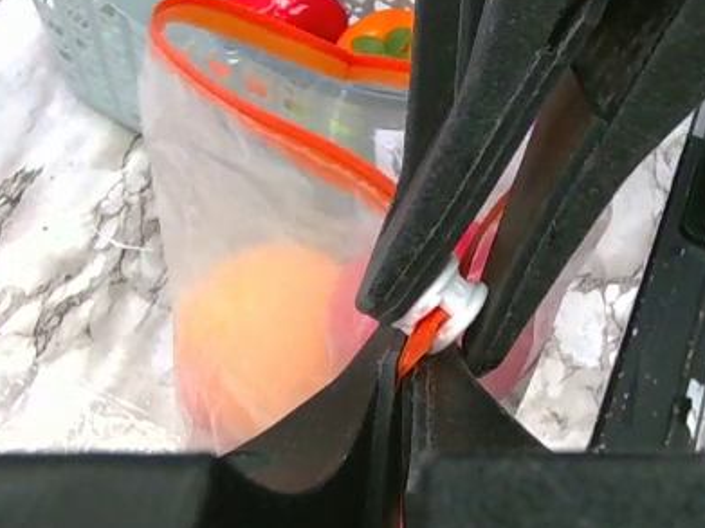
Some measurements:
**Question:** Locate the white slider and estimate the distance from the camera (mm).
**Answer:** x=449, y=303, 112 mm

